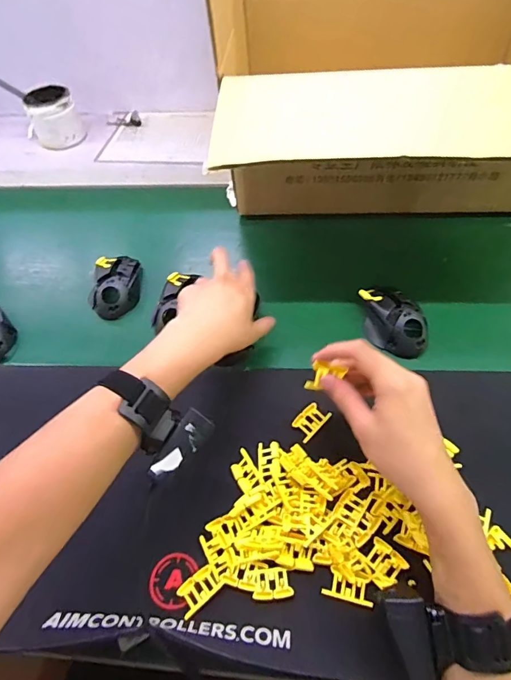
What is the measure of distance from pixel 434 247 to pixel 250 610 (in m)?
0.578

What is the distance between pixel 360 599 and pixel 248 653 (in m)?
0.107

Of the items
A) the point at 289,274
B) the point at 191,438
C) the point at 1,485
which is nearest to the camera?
the point at 1,485

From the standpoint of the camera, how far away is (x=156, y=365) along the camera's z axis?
36.5 centimetres

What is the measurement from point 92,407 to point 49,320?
352 millimetres

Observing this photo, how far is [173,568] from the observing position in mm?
410

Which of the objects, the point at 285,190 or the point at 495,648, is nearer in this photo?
the point at 495,648

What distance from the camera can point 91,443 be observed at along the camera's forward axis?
309 millimetres

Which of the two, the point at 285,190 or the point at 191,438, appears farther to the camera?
the point at 285,190

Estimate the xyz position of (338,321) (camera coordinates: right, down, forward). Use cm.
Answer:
(11.3, -2.6, 58.1)

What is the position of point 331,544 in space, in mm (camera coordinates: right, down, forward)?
(71, 191, 395)

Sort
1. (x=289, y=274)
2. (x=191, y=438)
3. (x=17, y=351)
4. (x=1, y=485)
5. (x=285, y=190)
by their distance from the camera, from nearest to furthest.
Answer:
(x=1, y=485)
(x=191, y=438)
(x=17, y=351)
(x=285, y=190)
(x=289, y=274)

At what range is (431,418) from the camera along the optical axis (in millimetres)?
351

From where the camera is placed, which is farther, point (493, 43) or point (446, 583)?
point (493, 43)

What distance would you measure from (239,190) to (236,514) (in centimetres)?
48.4

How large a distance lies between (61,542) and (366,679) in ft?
0.889

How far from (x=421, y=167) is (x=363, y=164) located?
8.5 cm

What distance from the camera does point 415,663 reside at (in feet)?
1.048

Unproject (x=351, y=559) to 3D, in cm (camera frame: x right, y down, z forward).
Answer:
(8.9, 20.4, 39.3)

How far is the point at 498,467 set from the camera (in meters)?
0.559

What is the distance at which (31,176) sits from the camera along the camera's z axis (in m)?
0.906

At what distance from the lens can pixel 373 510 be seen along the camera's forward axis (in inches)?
16.36

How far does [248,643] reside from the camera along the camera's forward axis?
1.178 feet
